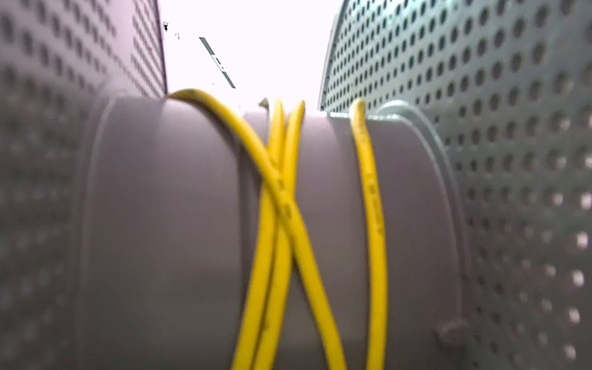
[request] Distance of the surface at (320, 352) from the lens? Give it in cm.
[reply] I'd say 7 cm.
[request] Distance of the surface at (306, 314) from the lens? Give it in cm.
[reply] I'd say 8 cm.
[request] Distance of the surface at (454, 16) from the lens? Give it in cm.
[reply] I'd say 8 cm.
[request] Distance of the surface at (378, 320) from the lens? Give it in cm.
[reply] I'd say 7 cm.
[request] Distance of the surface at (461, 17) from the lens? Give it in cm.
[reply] I'd say 8 cm.
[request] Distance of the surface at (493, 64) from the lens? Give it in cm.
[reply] I'd say 7 cm.
